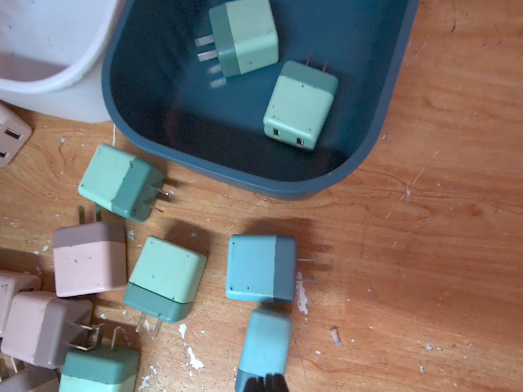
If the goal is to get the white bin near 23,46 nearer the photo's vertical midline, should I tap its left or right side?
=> left
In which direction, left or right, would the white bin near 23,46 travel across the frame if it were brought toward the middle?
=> right
